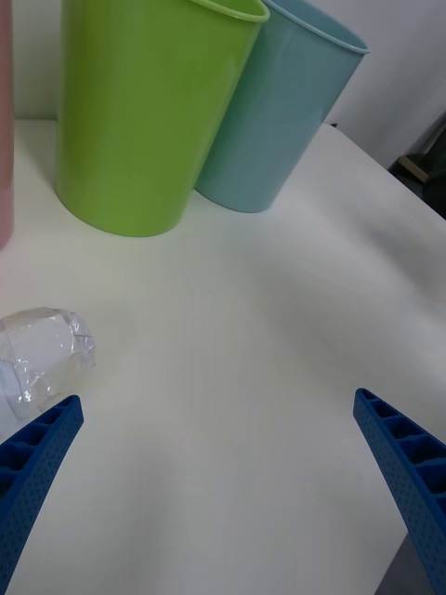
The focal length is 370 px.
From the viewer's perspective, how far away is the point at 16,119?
45.5 centimetres

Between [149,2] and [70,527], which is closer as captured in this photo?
[70,527]

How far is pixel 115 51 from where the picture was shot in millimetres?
266

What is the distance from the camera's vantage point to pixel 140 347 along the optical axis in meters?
0.310

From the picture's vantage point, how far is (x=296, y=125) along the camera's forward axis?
0.424 meters

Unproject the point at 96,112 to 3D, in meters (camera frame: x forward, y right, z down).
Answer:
(0.304, -0.105, -0.157)

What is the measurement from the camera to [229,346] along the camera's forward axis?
1.136 ft

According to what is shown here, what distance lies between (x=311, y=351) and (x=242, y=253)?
148 mm

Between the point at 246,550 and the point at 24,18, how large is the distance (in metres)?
0.540

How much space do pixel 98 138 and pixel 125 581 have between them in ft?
1.075

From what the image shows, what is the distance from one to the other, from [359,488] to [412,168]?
4.858 ft

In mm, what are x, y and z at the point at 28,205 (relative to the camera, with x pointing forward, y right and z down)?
(375, -200, -97)

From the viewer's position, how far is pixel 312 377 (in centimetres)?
36.0

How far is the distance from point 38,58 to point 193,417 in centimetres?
44.1

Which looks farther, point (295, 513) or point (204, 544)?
point (295, 513)

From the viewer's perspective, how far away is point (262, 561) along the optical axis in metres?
0.240

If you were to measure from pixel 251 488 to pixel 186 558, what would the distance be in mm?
65

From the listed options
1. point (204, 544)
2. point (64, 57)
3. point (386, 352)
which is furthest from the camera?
point (386, 352)

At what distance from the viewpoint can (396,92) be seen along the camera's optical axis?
1.009m

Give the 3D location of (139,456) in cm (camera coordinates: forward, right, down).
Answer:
(25.2, -5.7, 10.9)

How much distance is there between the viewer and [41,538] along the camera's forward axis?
0.204 meters

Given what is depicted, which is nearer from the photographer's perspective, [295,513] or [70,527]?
[70,527]

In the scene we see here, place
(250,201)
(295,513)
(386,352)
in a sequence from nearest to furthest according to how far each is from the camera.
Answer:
1. (295,513)
2. (386,352)
3. (250,201)
